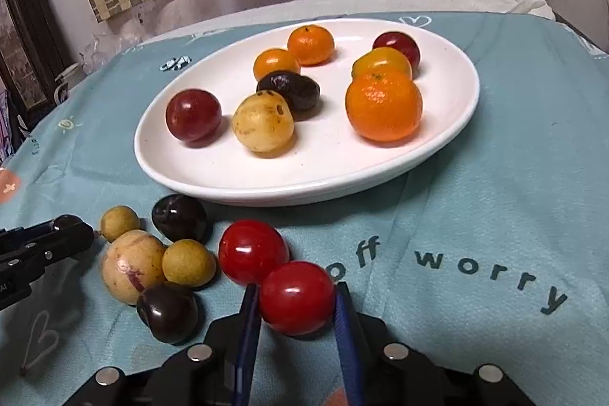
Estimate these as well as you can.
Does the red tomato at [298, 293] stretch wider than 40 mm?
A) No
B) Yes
A
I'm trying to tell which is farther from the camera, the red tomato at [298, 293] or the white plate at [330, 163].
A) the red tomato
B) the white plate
B
